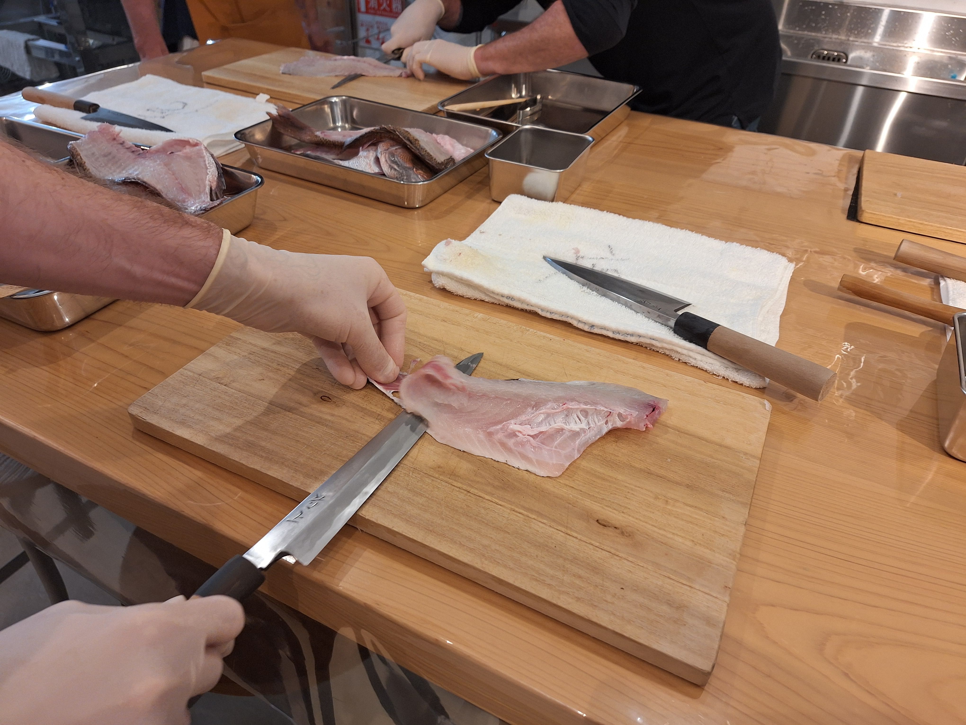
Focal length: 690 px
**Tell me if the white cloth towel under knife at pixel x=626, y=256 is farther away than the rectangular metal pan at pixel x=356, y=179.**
No.

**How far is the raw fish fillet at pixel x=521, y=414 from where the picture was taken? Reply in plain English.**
Looking through the camera, the raw fish fillet at pixel x=521, y=414 is about 48.7 cm away.

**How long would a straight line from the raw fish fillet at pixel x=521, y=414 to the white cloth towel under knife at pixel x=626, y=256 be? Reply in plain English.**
The raw fish fillet at pixel x=521, y=414 and the white cloth towel under knife at pixel x=626, y=256 sit about 24.8 cm from each other.

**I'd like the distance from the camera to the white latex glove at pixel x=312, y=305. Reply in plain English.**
From the lens, the white latex glove at pixel x=312, y=305 is about 48.8 cm away.

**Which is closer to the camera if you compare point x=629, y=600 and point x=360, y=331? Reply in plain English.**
Looking at point x=629, y=600 and point x=360, y=331, what sits nearer the lens is point x=629, y=600.

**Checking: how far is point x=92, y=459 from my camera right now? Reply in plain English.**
Relative to the camera, point x=92, y=459 sits at a depth of 47.9 cm.

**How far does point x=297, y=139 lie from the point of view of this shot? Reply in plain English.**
The distance from the camera to point x=297, y=139 is 80.7 cm.

